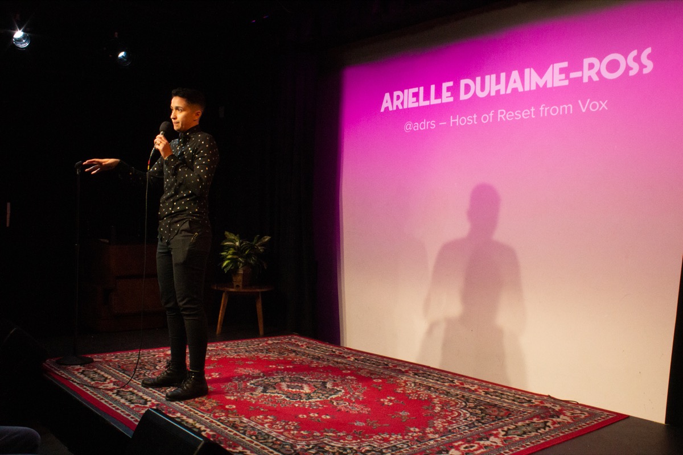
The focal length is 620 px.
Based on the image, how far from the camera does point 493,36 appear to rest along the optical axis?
12.7 feet

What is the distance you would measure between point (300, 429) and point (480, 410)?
93 cm

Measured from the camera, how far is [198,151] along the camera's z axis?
299 cm

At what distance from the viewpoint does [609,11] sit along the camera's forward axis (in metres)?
3.33

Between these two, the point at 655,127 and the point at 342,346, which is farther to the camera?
the point at 342,346

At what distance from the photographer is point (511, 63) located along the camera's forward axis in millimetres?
3770

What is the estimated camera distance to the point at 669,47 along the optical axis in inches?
121

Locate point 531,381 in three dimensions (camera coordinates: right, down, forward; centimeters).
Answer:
(112, 91, 364)

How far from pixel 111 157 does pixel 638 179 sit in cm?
443

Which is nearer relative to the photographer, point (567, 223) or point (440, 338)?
point (567, 223)

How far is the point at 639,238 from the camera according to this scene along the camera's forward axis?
318 centimetres

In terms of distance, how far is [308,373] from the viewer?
3678mm

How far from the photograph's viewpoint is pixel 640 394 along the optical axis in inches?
125

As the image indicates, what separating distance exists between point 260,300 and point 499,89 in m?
2.43

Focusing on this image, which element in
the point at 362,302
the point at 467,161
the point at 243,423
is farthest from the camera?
the point at 362,302

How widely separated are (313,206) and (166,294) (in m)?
2.22

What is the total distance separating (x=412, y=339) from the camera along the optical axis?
4.33 meters

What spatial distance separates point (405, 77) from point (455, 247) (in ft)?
4.24

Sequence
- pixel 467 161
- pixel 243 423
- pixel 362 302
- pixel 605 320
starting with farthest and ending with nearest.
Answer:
pixel 362 302 → pixel 467 161 → pixel 605 320 → pixel 243 423

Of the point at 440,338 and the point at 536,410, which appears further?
the point at 440,338

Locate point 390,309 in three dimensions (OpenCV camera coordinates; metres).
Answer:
(0.35, 0.60, 4.51)

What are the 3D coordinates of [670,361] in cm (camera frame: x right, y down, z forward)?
(162, 66, 305)

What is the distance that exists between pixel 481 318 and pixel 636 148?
4.44ft
